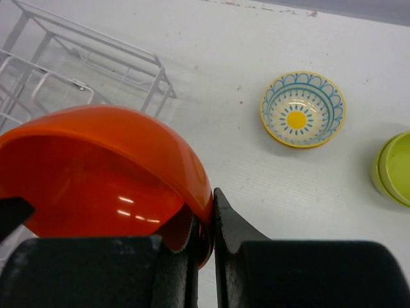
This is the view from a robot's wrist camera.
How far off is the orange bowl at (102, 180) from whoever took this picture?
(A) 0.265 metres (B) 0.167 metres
(B) 0.167 metres

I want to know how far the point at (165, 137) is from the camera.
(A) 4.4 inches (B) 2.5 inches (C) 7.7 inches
(A) 4.4 inches

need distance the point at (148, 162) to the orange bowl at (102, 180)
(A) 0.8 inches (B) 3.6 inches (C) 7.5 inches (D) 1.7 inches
(B) 3.6 inches

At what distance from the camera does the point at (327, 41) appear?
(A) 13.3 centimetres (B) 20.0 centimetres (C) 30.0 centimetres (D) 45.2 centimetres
(D) 45.2 centimetres

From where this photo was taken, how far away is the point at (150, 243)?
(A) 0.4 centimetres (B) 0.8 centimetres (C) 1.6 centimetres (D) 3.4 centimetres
(D) 3.4 centimetres

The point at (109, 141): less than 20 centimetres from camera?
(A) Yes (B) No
(A) Yes

